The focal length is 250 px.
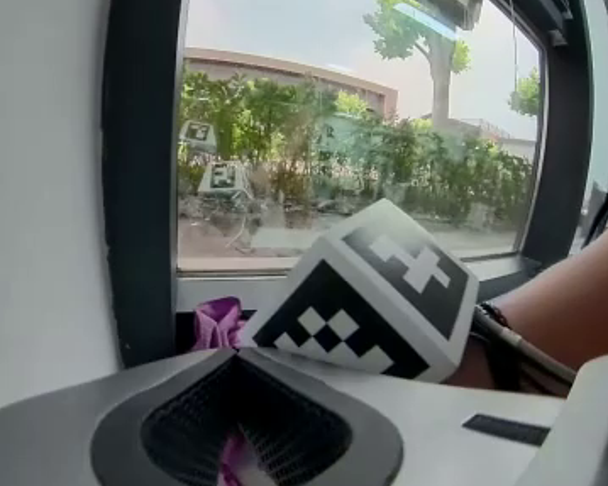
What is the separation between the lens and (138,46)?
9.7cm

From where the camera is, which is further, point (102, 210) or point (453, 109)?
point (453, 109)

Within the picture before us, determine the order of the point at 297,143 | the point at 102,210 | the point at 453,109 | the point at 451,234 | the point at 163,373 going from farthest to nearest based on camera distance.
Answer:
1. the point at 451,234
2. the point at 453,109
3. the point at 297,143
4. the point at 102,210
5. the point at 163,373

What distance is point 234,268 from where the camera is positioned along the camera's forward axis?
0.323 meters

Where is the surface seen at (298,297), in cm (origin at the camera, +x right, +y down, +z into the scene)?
(-0.1, 1.9, 9.2)

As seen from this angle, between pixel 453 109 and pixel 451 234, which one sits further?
pixel 451 234

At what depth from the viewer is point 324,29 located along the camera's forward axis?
295mm

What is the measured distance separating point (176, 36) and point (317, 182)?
258 millimetres

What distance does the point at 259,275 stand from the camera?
12.90 inches

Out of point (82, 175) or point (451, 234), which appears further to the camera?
point (451, 234)

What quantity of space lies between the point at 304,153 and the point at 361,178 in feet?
0.325

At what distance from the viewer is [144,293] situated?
0.151 metres

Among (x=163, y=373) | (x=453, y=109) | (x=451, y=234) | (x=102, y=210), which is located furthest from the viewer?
(x=451, y=234)

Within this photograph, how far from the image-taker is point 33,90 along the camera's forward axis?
0.043 m

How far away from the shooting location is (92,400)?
5.2cm

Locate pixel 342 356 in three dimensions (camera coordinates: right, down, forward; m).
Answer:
(0.014, 0.039, 0.087)

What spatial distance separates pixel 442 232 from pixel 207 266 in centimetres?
43.0

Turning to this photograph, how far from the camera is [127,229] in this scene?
13.1 cm

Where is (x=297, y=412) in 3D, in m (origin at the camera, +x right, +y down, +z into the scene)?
(0.000, 0.054, 0.075)

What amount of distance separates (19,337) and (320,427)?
96 mm

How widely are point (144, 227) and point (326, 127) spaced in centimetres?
27.0

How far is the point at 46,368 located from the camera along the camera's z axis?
0.058 m

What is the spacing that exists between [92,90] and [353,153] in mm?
324
